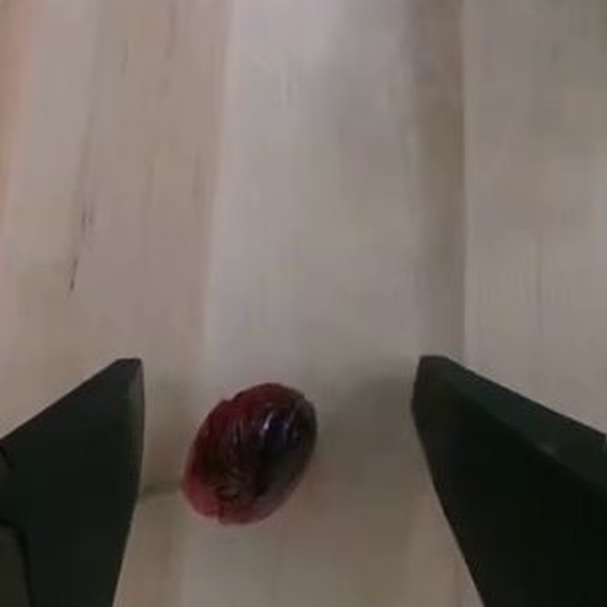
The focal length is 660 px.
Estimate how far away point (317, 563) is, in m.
0.10
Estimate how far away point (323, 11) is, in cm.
11.6
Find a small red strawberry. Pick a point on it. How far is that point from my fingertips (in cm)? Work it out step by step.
Where the fingertips would meet: pixel (299, 389), depth ~ 10.9 cm
Small red strawberry: pixel (251, 453), depth ~ 9.0 cm
Forward = object depth - fingertip depth = 9.0 - 10.9 = -1.9 cm
Right of the fingertips ~ -0.8 cm
Down from the fingertips ~ 0.6 cm
Straight-line distance = sqrt(forward**2 + right**2 + down**2) = sqrt((-1.9)**2 + (-0.8)**2 + 0.6**2) = 2.1 cm
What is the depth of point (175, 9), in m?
0.12
